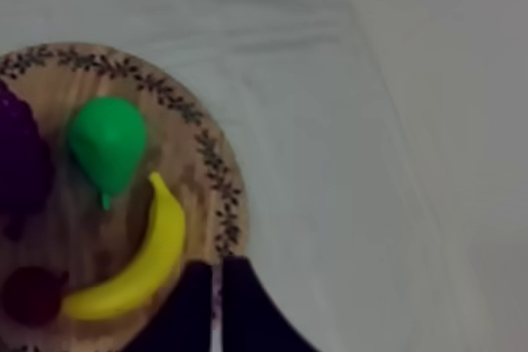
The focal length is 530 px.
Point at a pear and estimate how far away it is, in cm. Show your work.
Location: (107, 133)
Edge pixels: (88, 102), (131, 176)
Size in pixels = √((131 - 88)² + (176 - 102)²) = 86 px
Physical size ≈ 7.0 cm
Depth = focal length × physical size / size in pixels = 530 × 7.0 / 86 = 43.1 cm
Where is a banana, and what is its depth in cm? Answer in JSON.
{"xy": [104, 301], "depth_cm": 38.9}
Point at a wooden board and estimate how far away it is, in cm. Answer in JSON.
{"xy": [79, 243], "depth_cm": 42.6}
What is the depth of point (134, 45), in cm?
50.2
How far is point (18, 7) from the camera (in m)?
0.458
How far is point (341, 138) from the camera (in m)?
0.573
